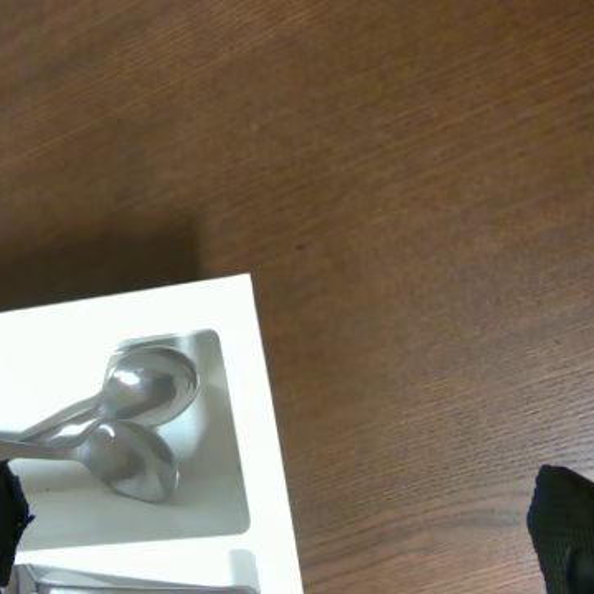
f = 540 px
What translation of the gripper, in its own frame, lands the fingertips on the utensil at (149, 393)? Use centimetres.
6 centimeters to the left, 9 centimeters down and 15 centimeters forward
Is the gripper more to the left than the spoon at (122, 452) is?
No
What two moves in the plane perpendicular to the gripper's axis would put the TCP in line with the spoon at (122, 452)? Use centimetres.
8 centimeters to the left and 12 centimeters down
